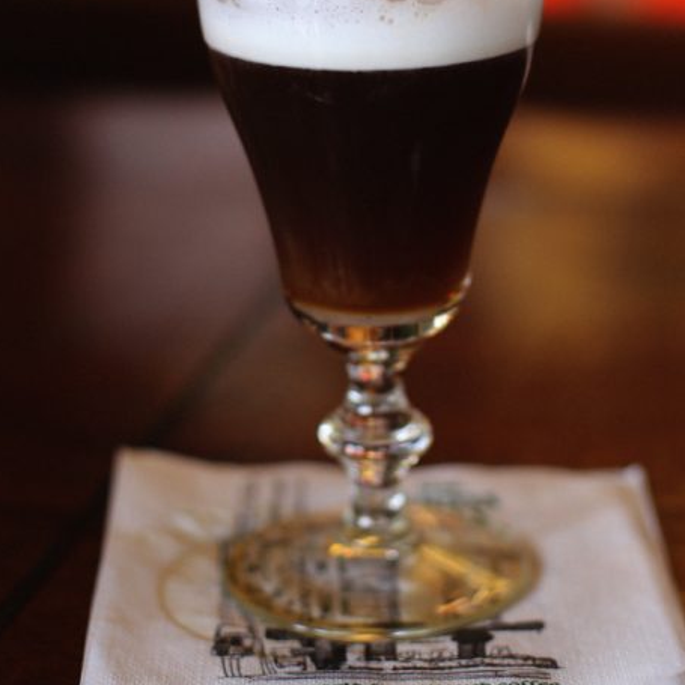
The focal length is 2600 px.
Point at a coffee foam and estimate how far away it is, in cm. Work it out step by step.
Position in the image: (372, 6)
Opposite edges: (200, 12), (539, 0)
Apparent size = √((539 - 200)² + (12 - 0)²) = 339 px
True size ≈ 6.9 cm
Distance from the camera = focal length · true size / apparent size = 2600 · 6.9 / 339 = 52.9 cm
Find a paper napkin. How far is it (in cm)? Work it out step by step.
Position in the image: (426, 681)
Opposite edges: (94, 611), (681, 616)
Apparent size = √((681 - 94)² + (616 - 611)²) = 587 px
True size ≈ 11.9 cm
Distance from the camera = focal length · true size / apparent size = 2600 · 11.9 / 587 = 52.7 cm
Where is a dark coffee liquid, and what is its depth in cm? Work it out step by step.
Position in the image: (371, 172)
Opposite edges: (258, 182), (491, 163)
Apparent size = √((491 - 258)² + (182 - 163)²) = 234 px
True size ≈ 5.0 cm
Distance from the camera = focal length · true size / apparent size = 2600 · 5.0 / 234 = 55.6 cm
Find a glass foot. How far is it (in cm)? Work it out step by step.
Position in the image: (381, 577)
Opposite edges: (229, 580), (538, 571)
Apparent size = √((538 - 229)² + (580 - 571)²) = 309 px
True size ≈ 6.6 cm
Distance from the camera = focal length · true size / apparent size = 2600 · 6.6 / 309 = 55.5 cm
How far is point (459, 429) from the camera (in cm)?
64.7
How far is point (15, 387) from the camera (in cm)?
67.3
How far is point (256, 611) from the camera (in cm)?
54.0
